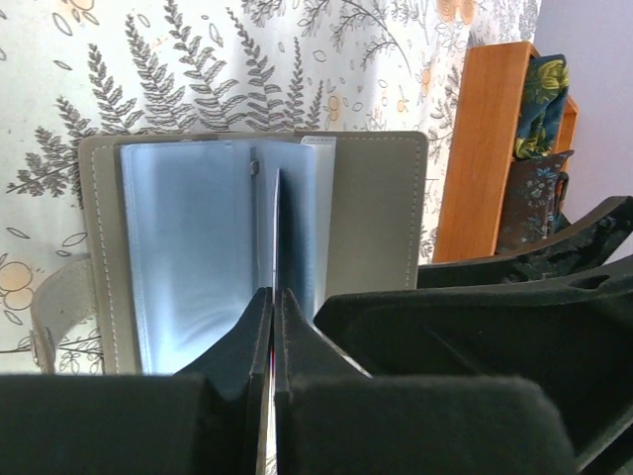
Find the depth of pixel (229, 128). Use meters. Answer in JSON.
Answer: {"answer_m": 0.185}
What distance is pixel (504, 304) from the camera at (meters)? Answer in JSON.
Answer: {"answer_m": 0.128}
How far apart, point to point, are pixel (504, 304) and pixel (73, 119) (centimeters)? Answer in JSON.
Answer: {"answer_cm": 14.6}
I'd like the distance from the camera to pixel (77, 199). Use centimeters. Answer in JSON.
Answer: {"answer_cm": 13.8}
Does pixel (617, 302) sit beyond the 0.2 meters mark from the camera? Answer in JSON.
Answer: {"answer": false}
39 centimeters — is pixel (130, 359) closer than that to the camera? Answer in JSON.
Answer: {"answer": true}
